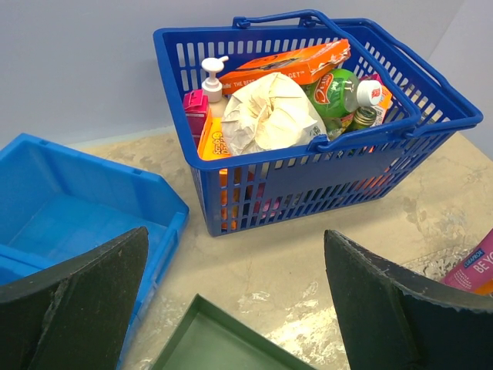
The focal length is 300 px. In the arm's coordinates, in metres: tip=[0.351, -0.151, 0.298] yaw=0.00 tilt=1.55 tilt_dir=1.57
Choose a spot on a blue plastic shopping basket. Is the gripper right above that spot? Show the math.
Blue plastic shopping basket: at (323, 177)
Going straight down, the gripper lands at: (219, 357)
Error right in the picture: about 0.122 m
Error up in the picture: about 0.191 m
Picture right, in the arm's axes = (cos(yaw), sin(yaw)) = (cos(0.00), sin(0.00)) = (1.000, 0.000)
Picture up, in the arm's axes = (-sin(yaw), cos(yaw)) = (0.000, 1.000)
Move = error right * picture right + error up * picture up = 0.122 * (1.000, 0.000) + 0.191 * (0.000, 1.000) = (0.122, 0.191) m
New position = tip + move = (0.351, -0.151) + (0.122, 0.191) = (0.473, 0.040) m
Length of the move = sqrt(0.122^2 + 0.191^2) = 0.227 m
Lined up (within 0.02 m)? 0.227 >= 0.02, so no
